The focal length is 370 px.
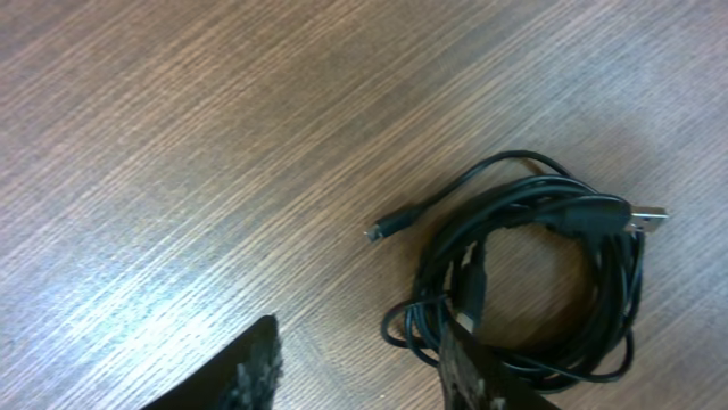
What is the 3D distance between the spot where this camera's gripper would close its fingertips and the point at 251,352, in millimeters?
31

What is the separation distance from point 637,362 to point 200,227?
230 millimetres

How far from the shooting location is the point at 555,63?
7.46 inches

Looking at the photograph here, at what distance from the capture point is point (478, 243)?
0.539 feet

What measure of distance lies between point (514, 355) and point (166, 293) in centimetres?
16.8

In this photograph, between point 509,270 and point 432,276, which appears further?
point 509,270

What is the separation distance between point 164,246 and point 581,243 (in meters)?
0.204

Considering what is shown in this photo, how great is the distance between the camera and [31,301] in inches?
6.73

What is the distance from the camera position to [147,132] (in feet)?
0.579

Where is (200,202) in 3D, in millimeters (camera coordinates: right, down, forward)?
(-79, -2, 177)

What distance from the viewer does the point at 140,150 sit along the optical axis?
176 millimetres

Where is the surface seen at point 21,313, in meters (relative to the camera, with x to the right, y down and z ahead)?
(-0.160, 0.050, 0.171)

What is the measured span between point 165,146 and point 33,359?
11.6 centimetres

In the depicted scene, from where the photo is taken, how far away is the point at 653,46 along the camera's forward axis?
0.633 feet

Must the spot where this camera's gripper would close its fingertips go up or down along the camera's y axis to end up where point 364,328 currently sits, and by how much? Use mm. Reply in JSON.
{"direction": "down", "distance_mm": 26}

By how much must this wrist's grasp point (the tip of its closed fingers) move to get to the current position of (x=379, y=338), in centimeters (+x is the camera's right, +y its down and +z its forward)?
(0.8, 3.1, 8.5)

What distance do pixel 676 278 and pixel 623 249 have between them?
49 millimetres

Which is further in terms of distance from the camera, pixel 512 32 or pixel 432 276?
pixel 512 32

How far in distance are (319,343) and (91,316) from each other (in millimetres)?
108

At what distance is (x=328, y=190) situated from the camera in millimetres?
181

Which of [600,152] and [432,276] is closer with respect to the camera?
[432,276]

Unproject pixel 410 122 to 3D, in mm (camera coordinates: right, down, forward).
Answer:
(23, -42, 184)

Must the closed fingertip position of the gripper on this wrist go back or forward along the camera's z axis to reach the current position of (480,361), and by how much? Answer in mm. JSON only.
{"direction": "back", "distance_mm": 25}

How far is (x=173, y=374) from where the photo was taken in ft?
0.570

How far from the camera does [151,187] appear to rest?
0.577ft
